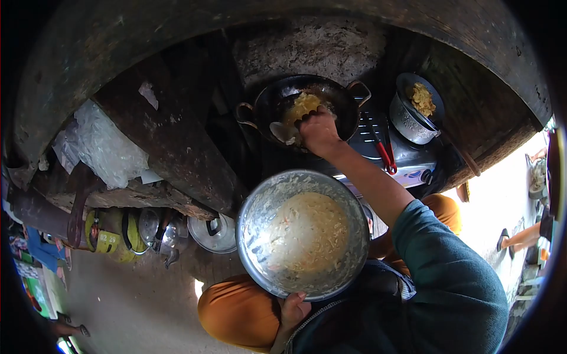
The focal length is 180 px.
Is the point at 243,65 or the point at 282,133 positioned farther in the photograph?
the point at 243,65

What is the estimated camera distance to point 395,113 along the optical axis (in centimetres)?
48.8

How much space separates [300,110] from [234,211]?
14.33 inches

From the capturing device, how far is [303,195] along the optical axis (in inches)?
15.28

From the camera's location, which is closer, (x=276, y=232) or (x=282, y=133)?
(x=276, y=232)

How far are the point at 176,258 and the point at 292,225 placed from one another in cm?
48.7

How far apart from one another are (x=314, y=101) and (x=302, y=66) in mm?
182

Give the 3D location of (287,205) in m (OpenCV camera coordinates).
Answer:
(0.011, 0.063, 0.385)

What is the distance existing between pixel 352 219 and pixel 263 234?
182mm

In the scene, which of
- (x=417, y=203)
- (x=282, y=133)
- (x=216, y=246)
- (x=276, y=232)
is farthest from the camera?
(x=216, y=246)

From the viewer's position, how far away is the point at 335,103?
529 millimetres

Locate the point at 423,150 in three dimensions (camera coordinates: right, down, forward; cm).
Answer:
(50.1, -8.9, 50.3)

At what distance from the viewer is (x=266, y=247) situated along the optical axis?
33.5 centimetres

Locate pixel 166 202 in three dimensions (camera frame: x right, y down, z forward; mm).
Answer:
(-161, 38, 216)

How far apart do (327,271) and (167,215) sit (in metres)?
0.48

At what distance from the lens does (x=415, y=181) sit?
0.52 meters

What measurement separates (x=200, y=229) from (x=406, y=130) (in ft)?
2.52

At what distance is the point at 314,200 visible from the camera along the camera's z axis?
1.246ft

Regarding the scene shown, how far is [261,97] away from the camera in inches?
18.94

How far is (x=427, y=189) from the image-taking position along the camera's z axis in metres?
0.51

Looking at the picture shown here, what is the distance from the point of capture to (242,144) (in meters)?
0.66

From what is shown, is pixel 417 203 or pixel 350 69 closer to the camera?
pixel 417 203

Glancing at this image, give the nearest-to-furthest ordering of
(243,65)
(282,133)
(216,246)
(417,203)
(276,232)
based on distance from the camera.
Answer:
(417,203), (276,232), (282,133), (243,65), (216,246)
